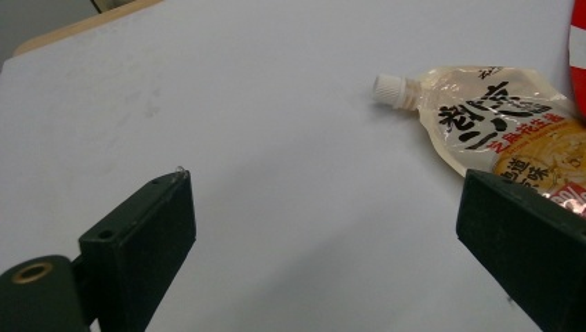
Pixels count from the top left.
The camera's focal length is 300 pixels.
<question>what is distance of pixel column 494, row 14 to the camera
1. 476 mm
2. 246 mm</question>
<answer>2.</answer>
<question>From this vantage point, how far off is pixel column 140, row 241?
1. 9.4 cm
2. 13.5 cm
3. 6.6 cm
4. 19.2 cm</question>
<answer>3.</answer>
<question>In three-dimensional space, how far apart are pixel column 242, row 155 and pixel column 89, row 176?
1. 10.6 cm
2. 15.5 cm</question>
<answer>1.</answer>
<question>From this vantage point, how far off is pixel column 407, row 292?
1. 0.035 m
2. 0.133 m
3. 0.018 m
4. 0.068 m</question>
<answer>2.</answer>
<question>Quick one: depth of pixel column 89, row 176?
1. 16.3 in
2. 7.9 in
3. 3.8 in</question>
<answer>2.</answer>
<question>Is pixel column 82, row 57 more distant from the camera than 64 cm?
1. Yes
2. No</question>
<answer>2.</answer>
